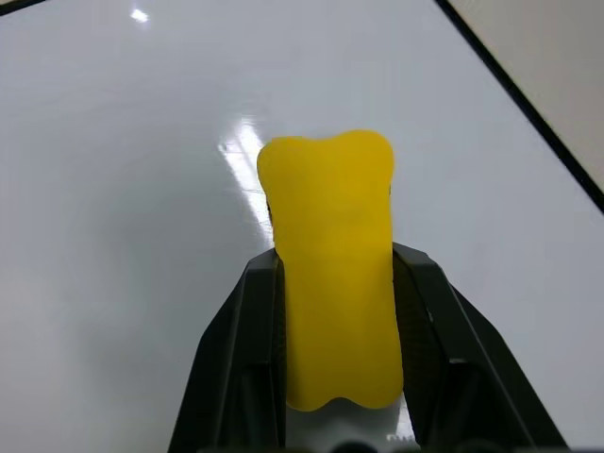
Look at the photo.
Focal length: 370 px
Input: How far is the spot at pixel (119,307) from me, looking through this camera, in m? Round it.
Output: 0.10 m
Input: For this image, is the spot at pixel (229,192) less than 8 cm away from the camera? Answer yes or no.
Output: no
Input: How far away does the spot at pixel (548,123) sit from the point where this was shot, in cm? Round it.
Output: 14 cm
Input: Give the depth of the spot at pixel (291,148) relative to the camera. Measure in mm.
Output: 96 mm
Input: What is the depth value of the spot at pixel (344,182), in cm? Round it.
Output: 9 cm
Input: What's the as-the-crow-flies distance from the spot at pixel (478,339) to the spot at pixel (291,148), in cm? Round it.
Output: 6 cm
